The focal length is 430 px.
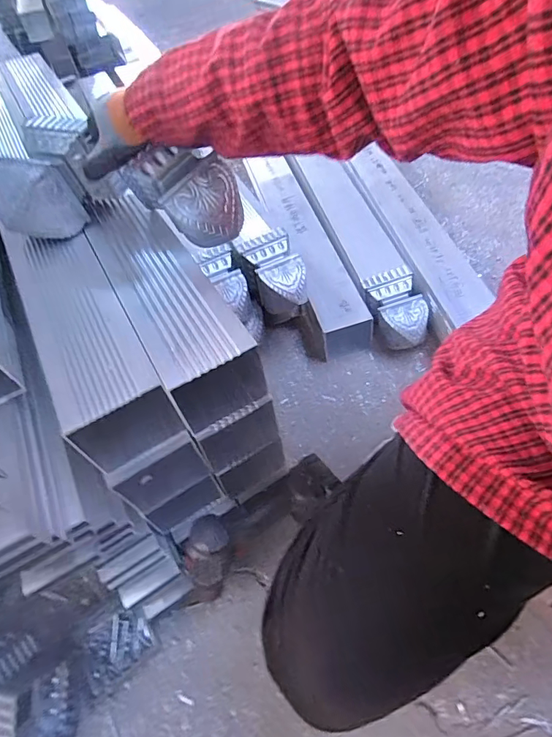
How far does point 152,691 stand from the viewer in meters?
0.621

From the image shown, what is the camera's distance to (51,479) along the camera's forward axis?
0.492 meters

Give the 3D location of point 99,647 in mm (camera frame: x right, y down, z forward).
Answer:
(-251, 391, 649)

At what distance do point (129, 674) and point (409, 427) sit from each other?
1.771 feet

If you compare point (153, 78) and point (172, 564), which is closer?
point (153, 78)

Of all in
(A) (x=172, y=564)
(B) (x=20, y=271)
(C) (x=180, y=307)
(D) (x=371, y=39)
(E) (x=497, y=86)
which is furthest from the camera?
(A) (x=172, y=564)

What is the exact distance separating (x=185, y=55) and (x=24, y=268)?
329 millimetres

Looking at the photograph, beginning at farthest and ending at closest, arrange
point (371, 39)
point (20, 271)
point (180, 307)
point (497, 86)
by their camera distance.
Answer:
point (20, 271)
point (180, 307)
point (371, 39)
point (497, 86)

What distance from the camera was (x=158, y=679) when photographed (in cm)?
62.8

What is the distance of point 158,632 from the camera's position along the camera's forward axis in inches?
25.81

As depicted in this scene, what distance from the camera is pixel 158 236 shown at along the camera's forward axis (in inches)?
22.42

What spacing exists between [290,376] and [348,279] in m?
0.230

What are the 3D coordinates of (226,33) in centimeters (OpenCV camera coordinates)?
(-4.2, -28.9, 35.2)

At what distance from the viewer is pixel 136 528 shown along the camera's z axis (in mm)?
577

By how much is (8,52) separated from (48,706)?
5.239 feet

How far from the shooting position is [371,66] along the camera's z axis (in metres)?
0.276

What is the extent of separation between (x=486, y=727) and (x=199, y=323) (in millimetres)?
603

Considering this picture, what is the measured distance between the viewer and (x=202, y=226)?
0.509 m

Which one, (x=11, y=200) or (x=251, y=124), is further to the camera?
(x=11, y=200)

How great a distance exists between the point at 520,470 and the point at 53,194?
58.9 centimetres

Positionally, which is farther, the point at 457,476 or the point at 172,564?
the point at 172,564

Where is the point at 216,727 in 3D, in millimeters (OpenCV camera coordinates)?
(-76, 456, 590)

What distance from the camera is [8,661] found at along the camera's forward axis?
583 mm
